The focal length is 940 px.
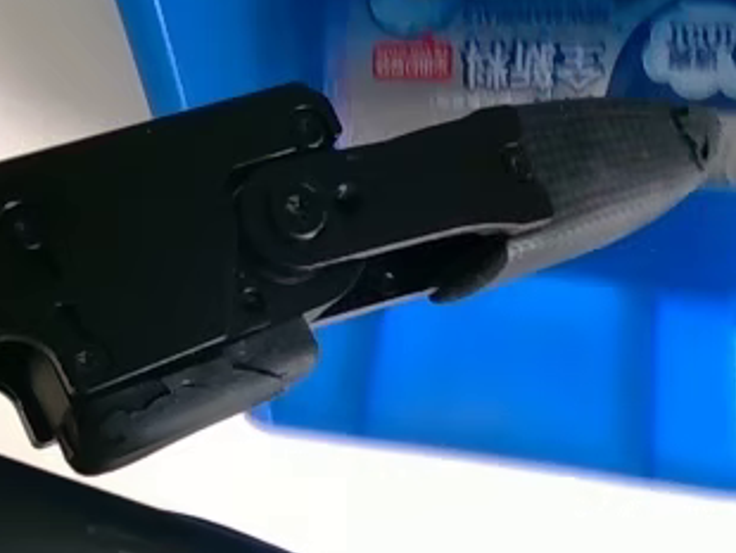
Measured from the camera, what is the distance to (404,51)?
20.9 centimetres

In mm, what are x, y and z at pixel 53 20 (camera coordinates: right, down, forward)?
(-82, -66, 249)

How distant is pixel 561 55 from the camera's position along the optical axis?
0.204 meters

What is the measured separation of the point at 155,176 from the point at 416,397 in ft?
0.619

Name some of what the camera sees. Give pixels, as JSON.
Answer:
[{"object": "tube", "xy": [608, 58]}]

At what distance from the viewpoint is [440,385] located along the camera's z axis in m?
0.268

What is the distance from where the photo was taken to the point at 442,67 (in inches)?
8.16

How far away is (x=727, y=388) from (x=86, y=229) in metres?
0.241

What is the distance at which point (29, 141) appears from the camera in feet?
0.945

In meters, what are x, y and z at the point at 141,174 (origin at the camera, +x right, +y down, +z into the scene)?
(-0.020, -0.009, 0.085)

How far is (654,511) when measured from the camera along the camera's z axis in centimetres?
38.7

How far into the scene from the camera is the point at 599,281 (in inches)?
11.46

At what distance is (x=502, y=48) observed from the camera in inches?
8.11
